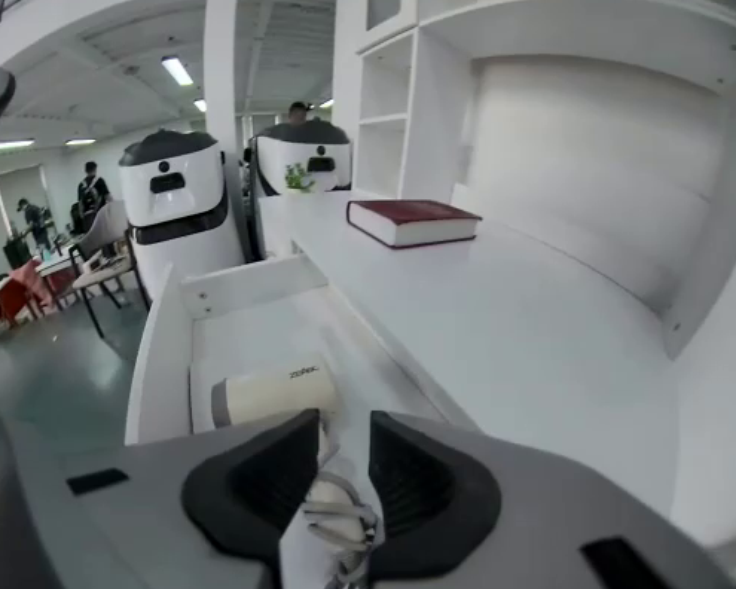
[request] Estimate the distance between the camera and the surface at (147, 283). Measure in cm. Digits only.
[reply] 91.0
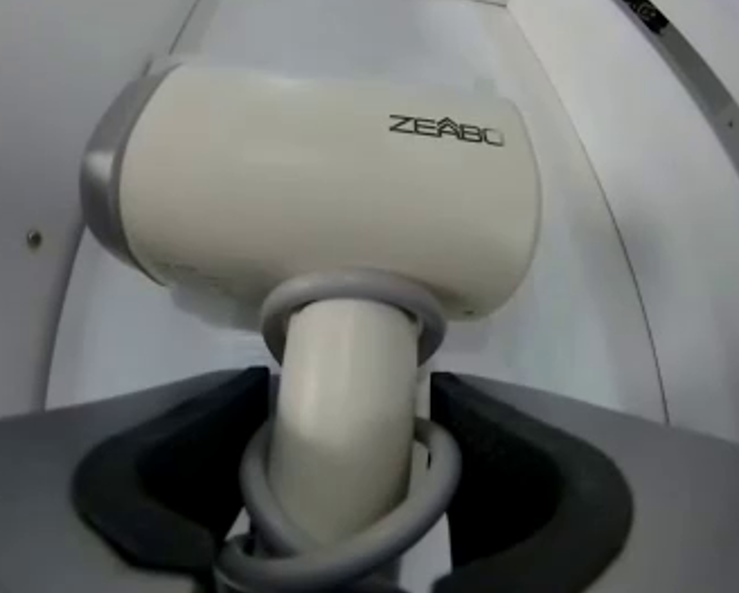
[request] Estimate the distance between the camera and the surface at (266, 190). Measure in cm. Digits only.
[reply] 6.7
